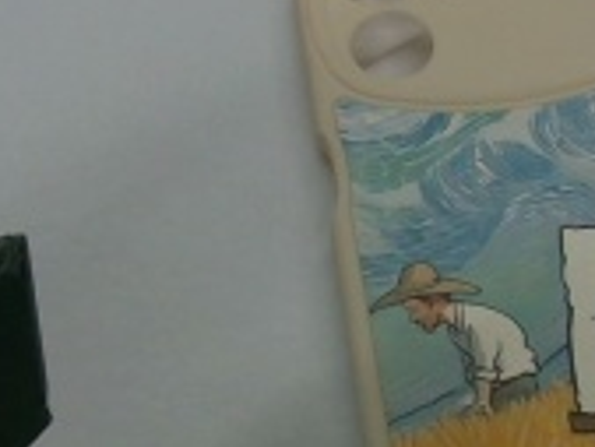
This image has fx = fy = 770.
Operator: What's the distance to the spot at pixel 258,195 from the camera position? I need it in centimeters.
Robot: 16.7 cm from the camera.
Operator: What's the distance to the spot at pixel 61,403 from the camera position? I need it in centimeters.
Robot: 14.7 cm from the camera.
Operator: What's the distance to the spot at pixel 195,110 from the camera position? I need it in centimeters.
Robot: 17.8 cm from the camera.
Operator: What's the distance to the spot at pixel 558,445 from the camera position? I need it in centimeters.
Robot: 13.0 cm from the camera.
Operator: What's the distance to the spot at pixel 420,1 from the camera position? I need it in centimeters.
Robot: 18.1 cm from the camera.
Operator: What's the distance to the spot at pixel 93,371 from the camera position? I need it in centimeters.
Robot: 15.0 cm from the camera.
